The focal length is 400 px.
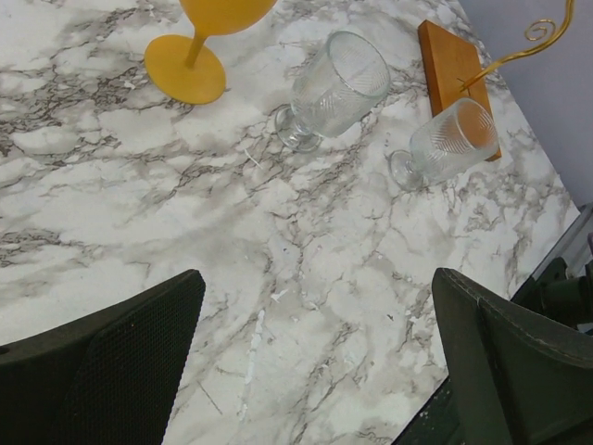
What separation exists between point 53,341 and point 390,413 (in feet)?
1.18

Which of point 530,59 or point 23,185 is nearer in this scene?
point 23,185

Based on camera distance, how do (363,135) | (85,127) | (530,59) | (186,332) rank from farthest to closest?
(530,59)
(363,135)
(85,127)
(186,332)

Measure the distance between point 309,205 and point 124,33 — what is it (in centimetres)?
22.8

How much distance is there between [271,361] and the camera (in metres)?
0.34

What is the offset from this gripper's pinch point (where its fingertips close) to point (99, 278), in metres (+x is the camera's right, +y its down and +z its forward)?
(-0.149, 0.020, 0.153)

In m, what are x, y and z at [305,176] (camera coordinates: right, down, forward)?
(0.010, -0.048, 0.420)

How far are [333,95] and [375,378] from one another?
267mm

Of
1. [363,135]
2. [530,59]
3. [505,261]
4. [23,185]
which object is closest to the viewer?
[23,185]

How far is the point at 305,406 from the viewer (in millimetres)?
341

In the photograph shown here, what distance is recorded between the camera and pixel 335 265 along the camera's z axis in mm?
402

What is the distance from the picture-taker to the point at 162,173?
1.148ft

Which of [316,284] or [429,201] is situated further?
[429,201]

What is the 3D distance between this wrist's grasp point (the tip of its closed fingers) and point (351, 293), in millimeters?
260

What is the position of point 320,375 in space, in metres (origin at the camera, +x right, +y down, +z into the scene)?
(0.022, 0.136, 0.356)

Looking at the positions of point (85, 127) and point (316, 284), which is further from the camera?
point (316, 284)

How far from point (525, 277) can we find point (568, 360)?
1.869 ft

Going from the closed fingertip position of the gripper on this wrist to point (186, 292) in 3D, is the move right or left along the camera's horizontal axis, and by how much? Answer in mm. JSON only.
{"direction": "left", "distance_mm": 44}

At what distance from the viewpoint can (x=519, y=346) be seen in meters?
0.08

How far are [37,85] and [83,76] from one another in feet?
0.11

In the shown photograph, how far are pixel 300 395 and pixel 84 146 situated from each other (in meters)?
0.27

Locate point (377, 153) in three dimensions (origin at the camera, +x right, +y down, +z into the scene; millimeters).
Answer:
(100, -84, 483)

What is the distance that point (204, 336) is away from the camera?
32.2cm

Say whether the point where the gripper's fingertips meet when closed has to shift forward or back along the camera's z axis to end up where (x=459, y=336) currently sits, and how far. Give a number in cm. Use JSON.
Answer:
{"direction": "back", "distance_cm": 3.3}

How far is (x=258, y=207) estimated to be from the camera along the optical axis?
38.2 centimetres

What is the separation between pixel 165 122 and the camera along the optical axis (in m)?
0.37

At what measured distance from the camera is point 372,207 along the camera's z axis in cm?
45.0
